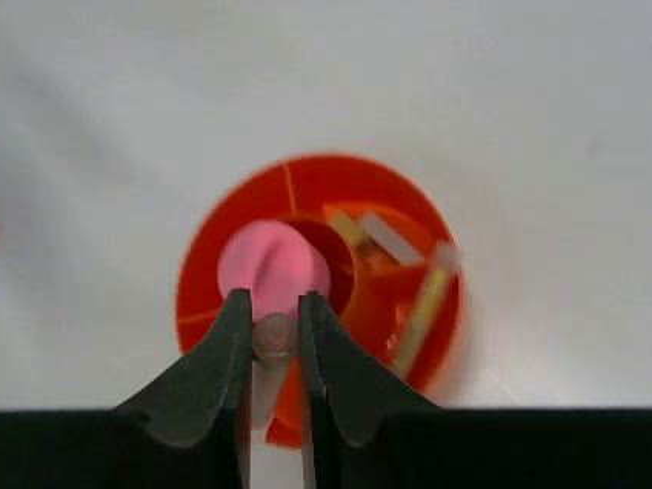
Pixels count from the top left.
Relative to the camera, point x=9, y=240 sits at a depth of 19in.
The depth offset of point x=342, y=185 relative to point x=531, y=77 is -3in.
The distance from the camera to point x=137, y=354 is 17in.
